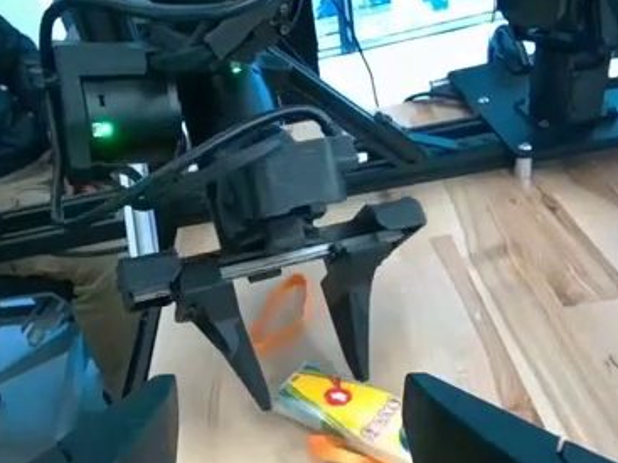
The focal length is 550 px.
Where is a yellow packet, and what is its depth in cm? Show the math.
Pixel: (342, 408)
Endpoints: (343, 440), (368, 388)
Size in the image = sqrt((368 - 343)^2 + (440 - 388)^2) = 58 px
True size: about 3.2 cm
Distance = focal length * true size / size in the image = 550 * 3.2 / 58 = 30.3 cm
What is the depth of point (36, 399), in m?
1.566
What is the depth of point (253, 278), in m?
0.327
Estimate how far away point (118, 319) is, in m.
1.035
